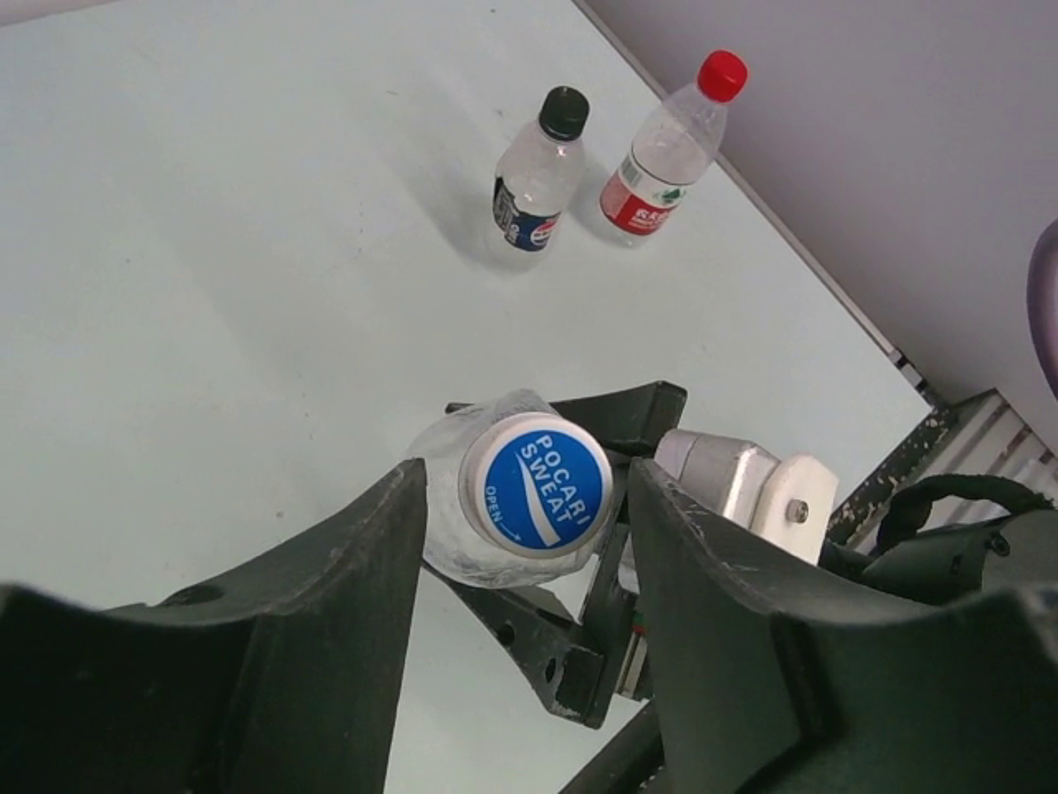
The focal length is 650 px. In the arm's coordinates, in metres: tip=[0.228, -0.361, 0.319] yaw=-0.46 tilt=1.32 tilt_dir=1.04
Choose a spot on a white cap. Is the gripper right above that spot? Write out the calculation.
White cap: at (534, 472)
Spot straight below the gripper: (526, 478)
Error right in the picture: about 0.001 m
Error up in the picture: about 0.000 m
Picture right, in the arm's axes = (cos(yaw), sin(yaw)) = (cos(-0.46), sin(-0.46)) = (0.896, -0.444)
Picture up, in the arm's axes = (-sin(yaw), cos(yaw)) = (0.444, 0.896)
Move = error right * picture right + error up * picture up = 0.001 * (0.896, -0.444) + 0.000 * (0.444, 0.896) = (0.001, 0.000) m
Target = tip + move = (0.228, -0.361) + (0.001, 0.000) = (0.229, -0.361) m
Distance to move = sqrt(0.001^2 + 0.000^2) = 0.001 m
Lined up (within 0.02 m)? 0.001 < 0.02, so yes
